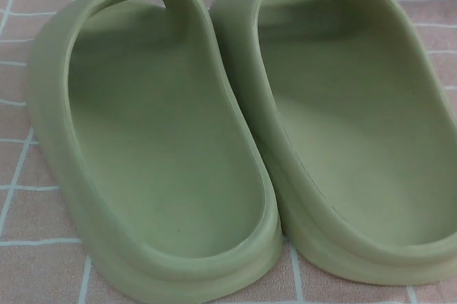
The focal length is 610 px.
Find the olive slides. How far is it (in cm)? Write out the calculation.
Pixel: (247, 135)
Edge pixels: (43, 151), (450, 112)
Span in pixels = sqrt((450 - 43)**2 + (151 - 112)**2) = 409 px
Real span ~ 20.1 cm
Depth = focal length * real span / span in pixels = 610 * 20.1 / 409 = 30.0 cm
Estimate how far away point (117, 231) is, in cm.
25.9
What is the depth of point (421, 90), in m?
0.308
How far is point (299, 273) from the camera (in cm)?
27.6
